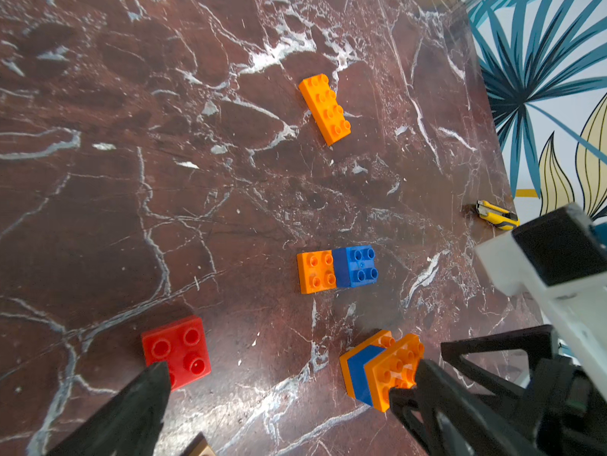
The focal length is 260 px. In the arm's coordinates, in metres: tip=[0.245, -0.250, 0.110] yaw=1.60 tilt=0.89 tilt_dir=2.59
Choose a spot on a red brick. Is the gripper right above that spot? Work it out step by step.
Red brick: at (176, 355)
Where the gripper would land: (210, 337)
Offset right in the picture ≈ -0.025 m
Offset up in the picture ≈ -0.004 m
Picture right, in the arm's axes = (cos(yaw), sin(yaw)) = (cos(1.60), sin(1.60)) = (-0.029, 1.000)
Picture up, in the arm's axes = (-sin(yaw), cos(yaw)) = (-1.000, -0.029)
Move = offset right × picture right + offset up × picture up = -0.025 × (-0.029, 1.000) + (-0.004) × (-1.000, -0.029) = (0.005, -0.025) m
Target = tip + move = (0.245, -0.250) + (0.005, -0.025) = (0.250, -0.275) m
Distance to move = √(0.005² + (-0.025)²) = 0.025 m
Lined up (within 0.02 m)? 0.025 ≥ 0.02, so no
